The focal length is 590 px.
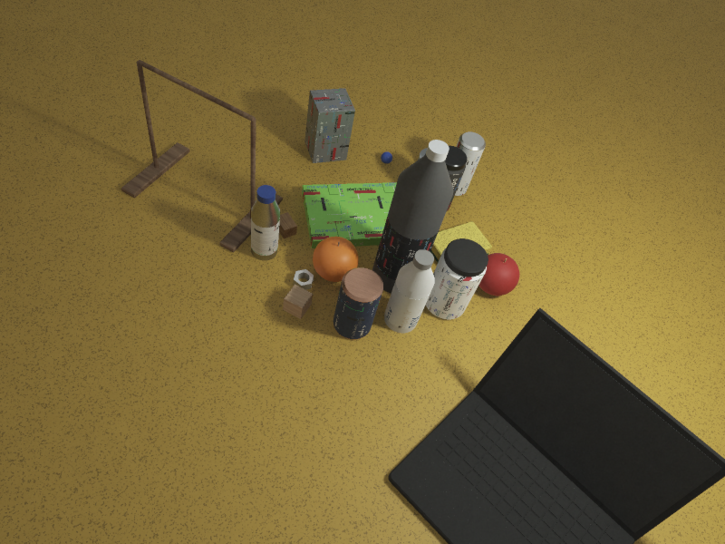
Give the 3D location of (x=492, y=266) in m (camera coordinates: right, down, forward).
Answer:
(0.231, -0.010, 1.045)

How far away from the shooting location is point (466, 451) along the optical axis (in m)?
0.888

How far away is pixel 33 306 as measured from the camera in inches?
36.76

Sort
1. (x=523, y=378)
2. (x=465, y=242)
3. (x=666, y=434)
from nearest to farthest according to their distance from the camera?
1. (x=666, y=434)
2. (x=523, y=378)
3. (x=465, y=242)

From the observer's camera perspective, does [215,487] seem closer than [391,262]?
Yes

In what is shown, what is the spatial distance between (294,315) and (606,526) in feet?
1.887

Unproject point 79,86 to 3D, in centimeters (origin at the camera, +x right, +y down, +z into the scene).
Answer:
(-60.6, -39.6, 125.5)

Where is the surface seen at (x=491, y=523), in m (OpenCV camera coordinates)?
(0.183, 0.356, 0.832)

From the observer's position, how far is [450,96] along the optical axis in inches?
56.76

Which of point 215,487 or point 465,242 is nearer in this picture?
point 215,487

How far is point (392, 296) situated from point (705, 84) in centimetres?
129.2

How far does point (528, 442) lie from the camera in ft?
3.001

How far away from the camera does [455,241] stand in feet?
3.164

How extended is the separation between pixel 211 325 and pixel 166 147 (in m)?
0.435

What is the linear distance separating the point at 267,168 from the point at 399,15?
72.2cm

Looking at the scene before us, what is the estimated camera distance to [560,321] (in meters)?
1.081

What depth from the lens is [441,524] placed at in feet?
2.691

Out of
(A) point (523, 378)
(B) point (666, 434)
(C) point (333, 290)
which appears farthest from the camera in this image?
(C) point (333, 290)

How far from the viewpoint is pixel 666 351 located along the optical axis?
107.8cm

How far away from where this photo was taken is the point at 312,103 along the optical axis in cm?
115.7

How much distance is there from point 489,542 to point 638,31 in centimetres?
162.0

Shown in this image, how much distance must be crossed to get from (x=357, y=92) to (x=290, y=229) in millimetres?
483

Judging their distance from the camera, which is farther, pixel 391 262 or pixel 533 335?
pixel 391 262
